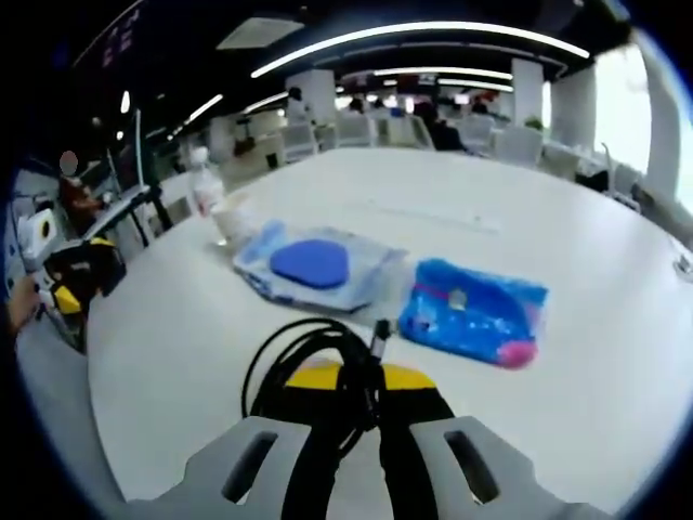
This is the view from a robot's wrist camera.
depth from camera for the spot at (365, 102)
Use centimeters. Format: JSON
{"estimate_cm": 282.6}
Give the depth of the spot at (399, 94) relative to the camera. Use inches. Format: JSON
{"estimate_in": 100.1}
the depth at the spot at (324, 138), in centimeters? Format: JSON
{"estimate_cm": 269.0}
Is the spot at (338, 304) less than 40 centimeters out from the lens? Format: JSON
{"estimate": true}
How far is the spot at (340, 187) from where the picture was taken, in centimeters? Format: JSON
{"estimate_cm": 50.9}
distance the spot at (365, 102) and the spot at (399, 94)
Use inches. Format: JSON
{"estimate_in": 21.4}
